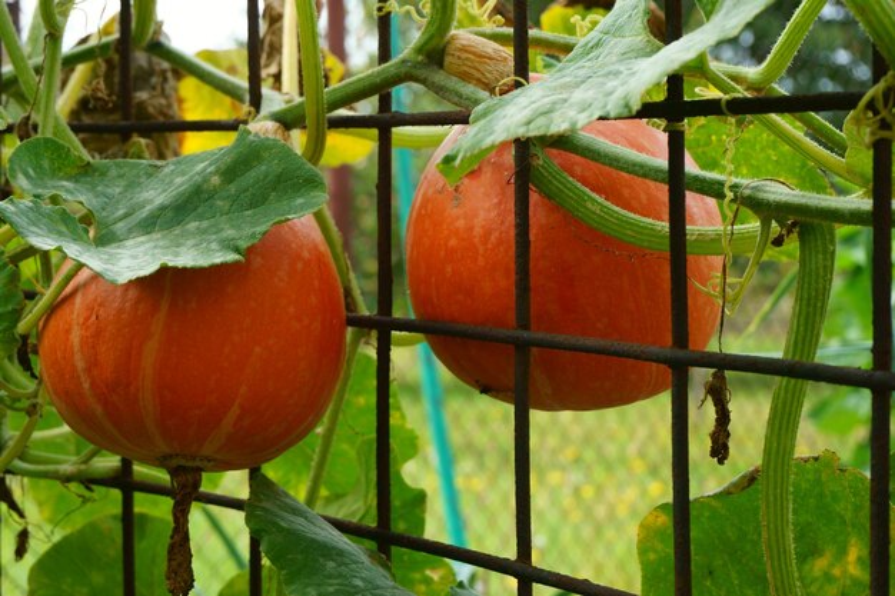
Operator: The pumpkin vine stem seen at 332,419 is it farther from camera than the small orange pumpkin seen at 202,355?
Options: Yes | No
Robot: Yes
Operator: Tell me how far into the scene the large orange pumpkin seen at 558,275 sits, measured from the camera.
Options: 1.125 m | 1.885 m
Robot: 1.125 m
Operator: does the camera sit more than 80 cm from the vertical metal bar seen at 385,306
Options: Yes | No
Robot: Yes
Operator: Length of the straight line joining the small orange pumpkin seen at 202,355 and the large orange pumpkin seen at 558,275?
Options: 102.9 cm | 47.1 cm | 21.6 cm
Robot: 21.6 cm
